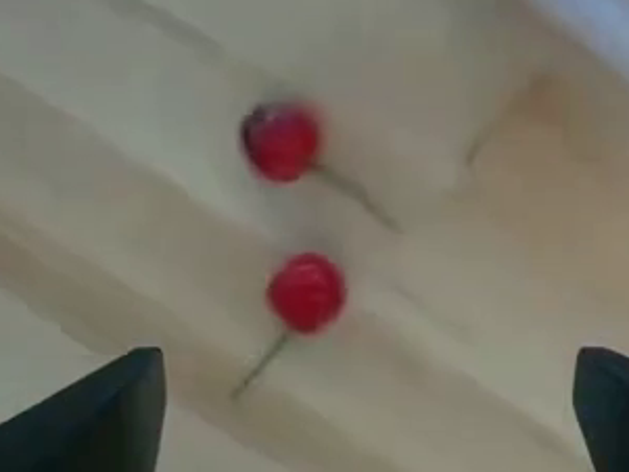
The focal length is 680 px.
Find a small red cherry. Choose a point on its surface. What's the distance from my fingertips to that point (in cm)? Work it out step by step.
Where the fingertips would meet: at (390, 378), depth ≈ 10.9 cm
Small red cherry: at (308, 287), depth ≈ 20.6 cm
Forward = object depth − fingertip depth = 20.6 − 10.9 = 9.7 cm
Right of the fingertips ≈ -1.5 cm
Down from the fingertips ≈ -1.1 cm
Straight-line distance = √(forward² + right² + down²) = √(9.7² + (-1.5)² + (-1.1)²) = 9.9 cm
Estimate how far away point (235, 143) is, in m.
0.209
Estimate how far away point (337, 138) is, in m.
0.200
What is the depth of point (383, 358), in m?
0.221
